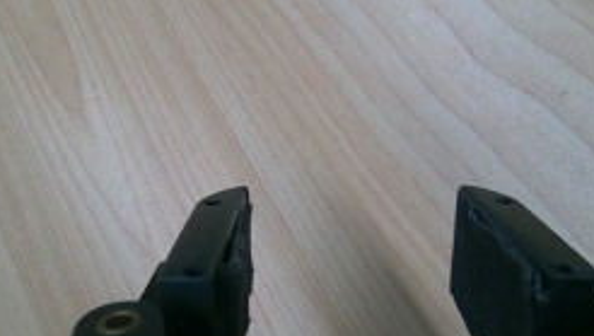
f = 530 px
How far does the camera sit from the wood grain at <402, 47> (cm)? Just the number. 15.4
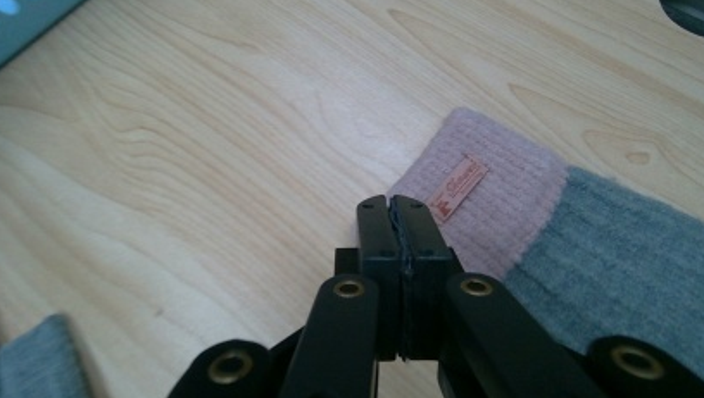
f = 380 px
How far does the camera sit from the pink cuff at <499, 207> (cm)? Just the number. 16.0
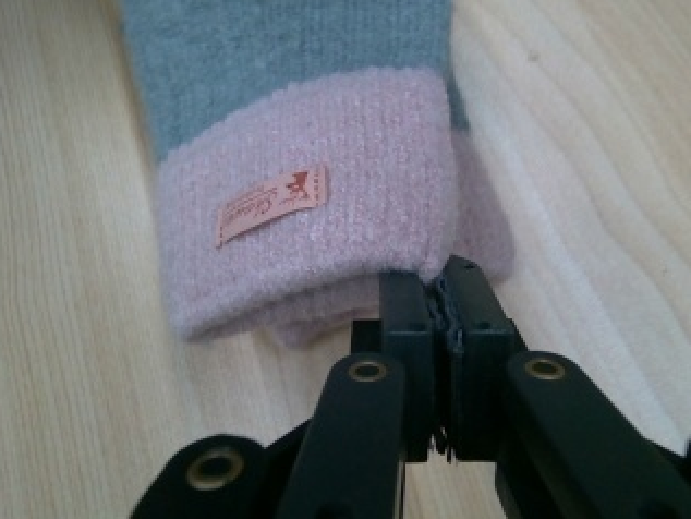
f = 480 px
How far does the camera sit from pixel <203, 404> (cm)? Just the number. 15.3
